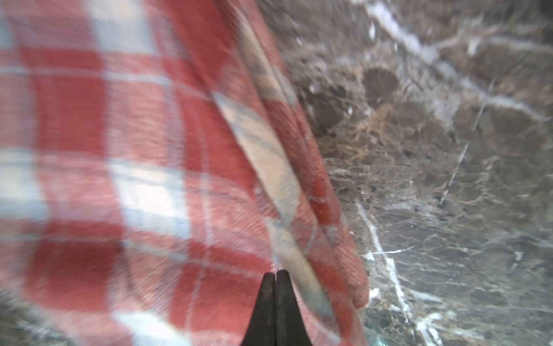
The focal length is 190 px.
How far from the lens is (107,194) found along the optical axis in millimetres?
98

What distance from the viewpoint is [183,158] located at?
0.094 m

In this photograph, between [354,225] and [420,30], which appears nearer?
[420,30]

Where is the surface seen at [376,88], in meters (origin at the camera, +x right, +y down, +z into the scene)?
(0.049, -0.038, 0.094)

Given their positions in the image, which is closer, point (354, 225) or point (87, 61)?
point (87, 61)

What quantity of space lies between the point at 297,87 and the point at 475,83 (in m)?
0.081

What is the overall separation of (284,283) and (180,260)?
6.9 cm

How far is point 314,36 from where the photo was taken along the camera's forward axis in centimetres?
9.1

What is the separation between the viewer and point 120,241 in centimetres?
11.1

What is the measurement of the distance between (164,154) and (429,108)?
129 millimetres

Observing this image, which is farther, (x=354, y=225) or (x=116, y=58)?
(x=354, y=225)

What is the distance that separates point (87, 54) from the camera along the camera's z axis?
8.0cm

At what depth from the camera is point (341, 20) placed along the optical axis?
88 millimetres

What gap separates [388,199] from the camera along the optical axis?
0.108 meters

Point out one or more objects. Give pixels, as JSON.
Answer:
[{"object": "doubled hem", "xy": [278, 179]}]

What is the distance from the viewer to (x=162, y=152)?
92mm

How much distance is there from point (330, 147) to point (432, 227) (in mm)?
72

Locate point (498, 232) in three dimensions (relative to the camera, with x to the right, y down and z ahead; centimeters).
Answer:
(12.1, 3.1, 10.5)
